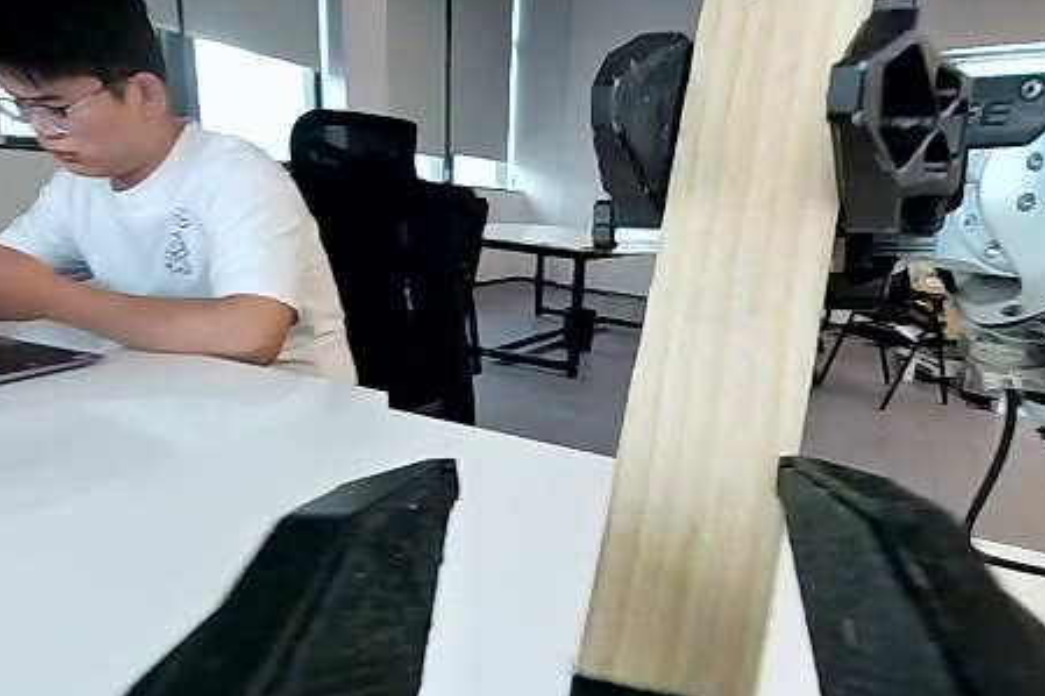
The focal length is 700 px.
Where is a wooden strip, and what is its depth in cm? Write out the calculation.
Pixel: (718, 406)
Endpoints: (653, 291), (818, 322)
Apparent size = √((818 - 653)² + (322 - 291)²) = 168 px
Real size ≈ 3.0 cm
Depth = focal length × real size / apparent size = 700 × 3.0 / 168 = 12.5 cm
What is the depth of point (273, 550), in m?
0.069
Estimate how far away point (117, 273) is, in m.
1.084
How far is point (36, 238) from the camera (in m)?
1.098
